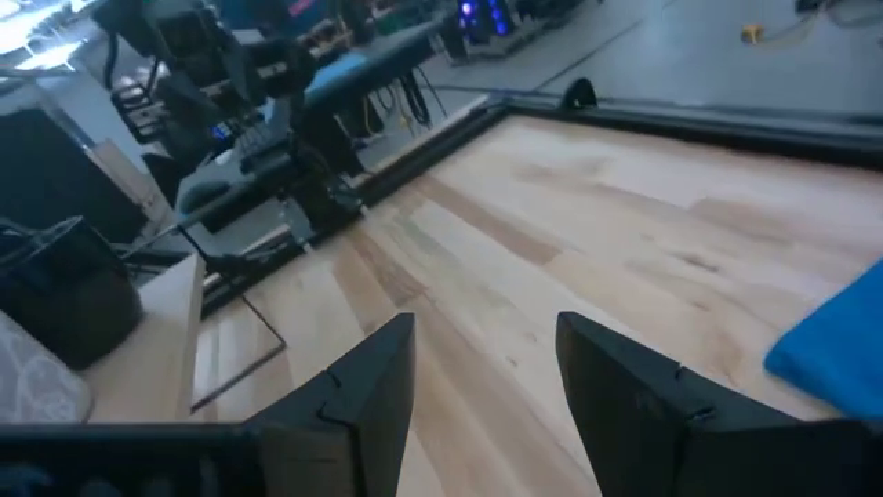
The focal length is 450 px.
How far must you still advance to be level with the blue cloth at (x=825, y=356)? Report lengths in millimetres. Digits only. 114
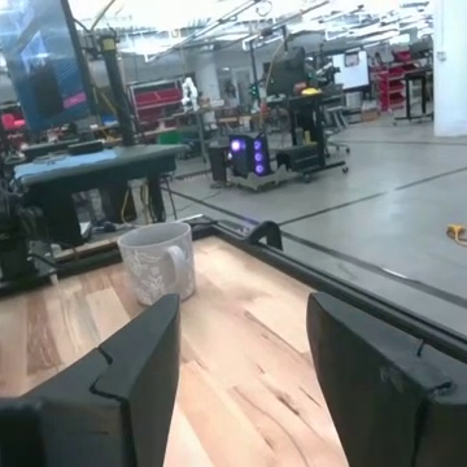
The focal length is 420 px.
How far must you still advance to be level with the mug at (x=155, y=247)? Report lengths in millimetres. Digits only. 403
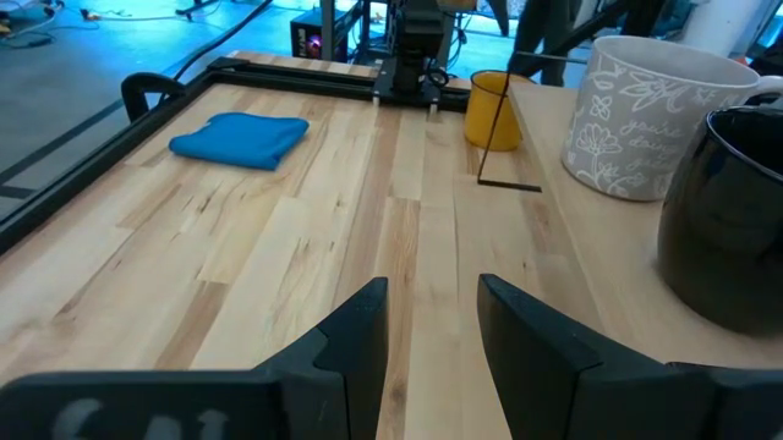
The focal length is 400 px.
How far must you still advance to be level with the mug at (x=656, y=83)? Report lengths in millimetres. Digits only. 165
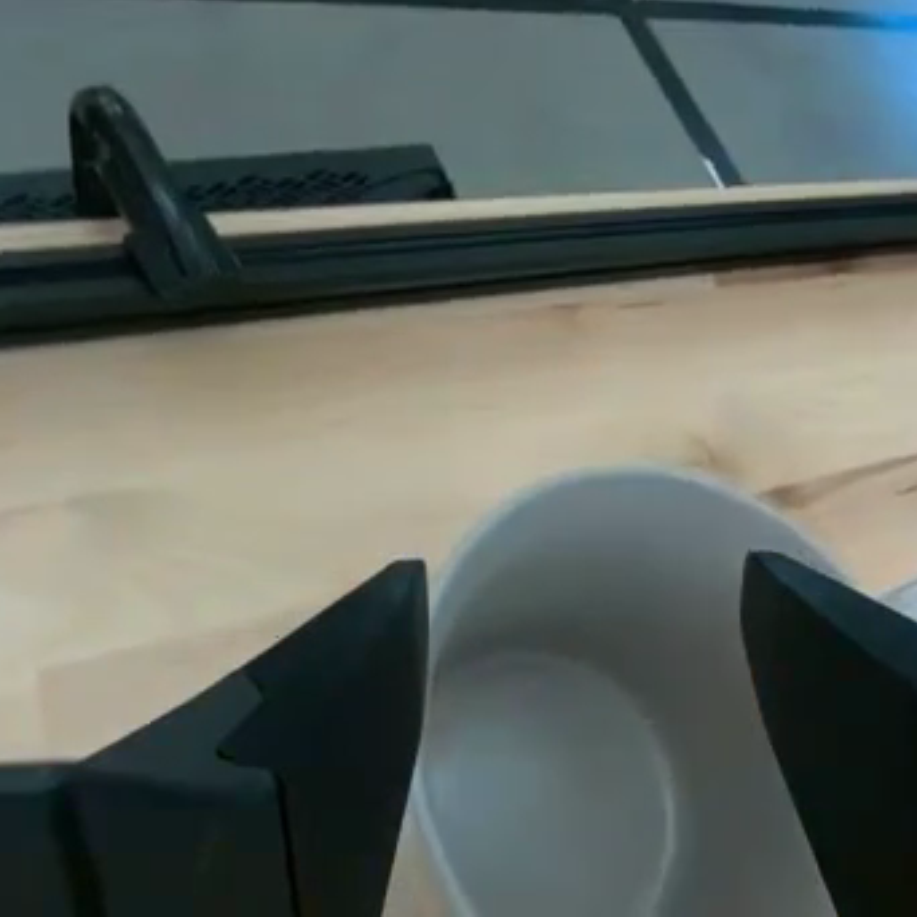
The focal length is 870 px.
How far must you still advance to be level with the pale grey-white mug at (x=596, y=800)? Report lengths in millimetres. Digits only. 89
